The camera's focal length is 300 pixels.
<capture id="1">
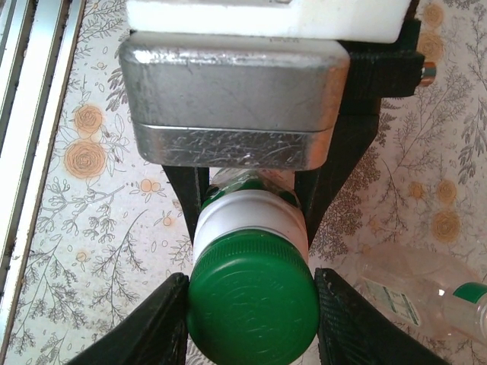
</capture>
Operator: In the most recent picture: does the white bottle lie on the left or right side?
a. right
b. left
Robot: a
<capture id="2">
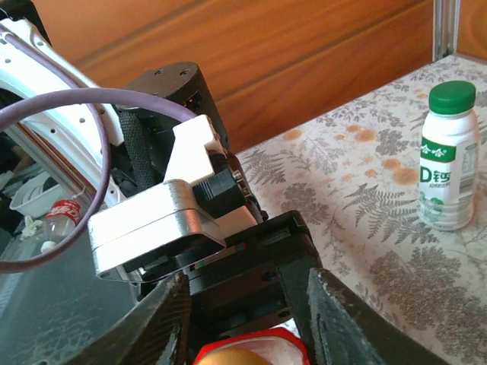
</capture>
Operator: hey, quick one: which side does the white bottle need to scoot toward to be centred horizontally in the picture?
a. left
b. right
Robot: a
